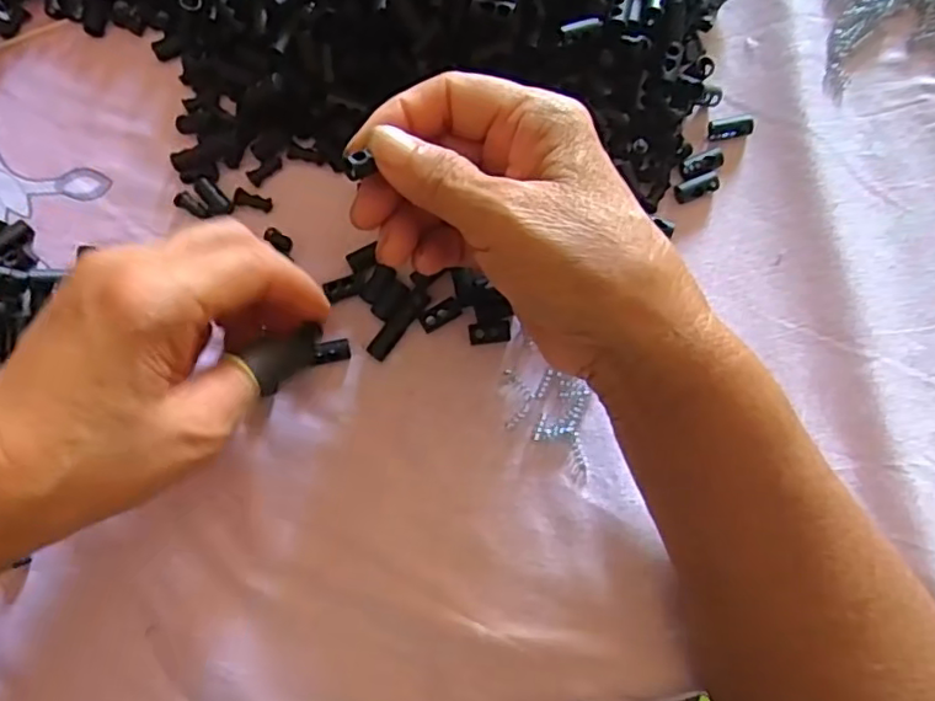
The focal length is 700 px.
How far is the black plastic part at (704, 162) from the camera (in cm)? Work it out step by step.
Edges: (679, 171), (724, 156)
Actual size ≈ 2.1 cm
Size in the image = √((724 − 679)² + (171 − 156)²) = 47 px
Depth = focal length × actual size / size in the image = 700 × 2.1 / 47 = 31.3 cm
